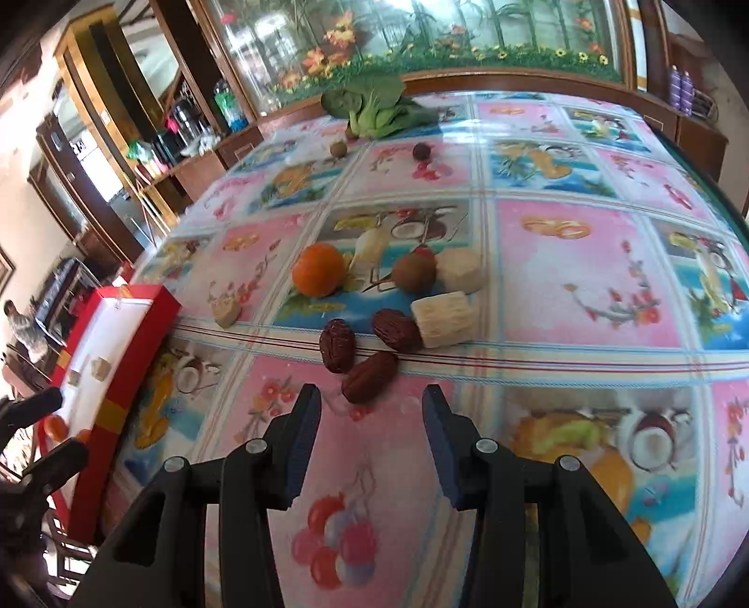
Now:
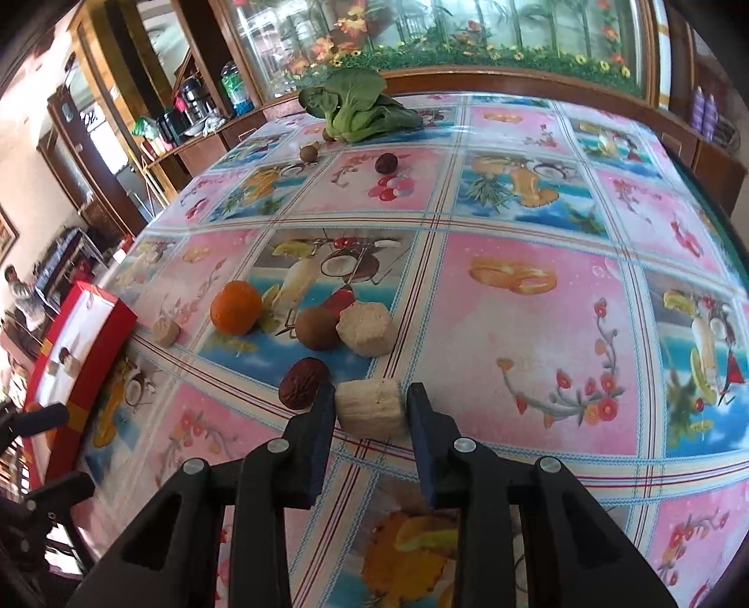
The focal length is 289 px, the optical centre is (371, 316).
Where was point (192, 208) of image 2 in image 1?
[219, 208]
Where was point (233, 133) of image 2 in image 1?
[229, 150]
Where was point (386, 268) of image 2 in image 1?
[454, 228]
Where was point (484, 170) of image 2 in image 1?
[507, 153]
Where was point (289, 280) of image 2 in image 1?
[361, 247]
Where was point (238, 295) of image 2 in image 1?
[325, 255]
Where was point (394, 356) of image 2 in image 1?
[485, 290]
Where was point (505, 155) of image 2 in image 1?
[519, 142]
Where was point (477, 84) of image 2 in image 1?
[465, 85]
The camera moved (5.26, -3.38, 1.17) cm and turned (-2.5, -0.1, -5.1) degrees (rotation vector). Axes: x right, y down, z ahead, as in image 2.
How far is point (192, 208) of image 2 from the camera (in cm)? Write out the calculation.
Same point in image 1: (219, 208)
Lens distortion: too large to triangulate
Depth ≈ 32.8 cm
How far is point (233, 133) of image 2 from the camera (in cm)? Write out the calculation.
Same point in image 1: (229, 150)
Lens distortion: too large to triangulate
Depth ≈ 106.4 cm
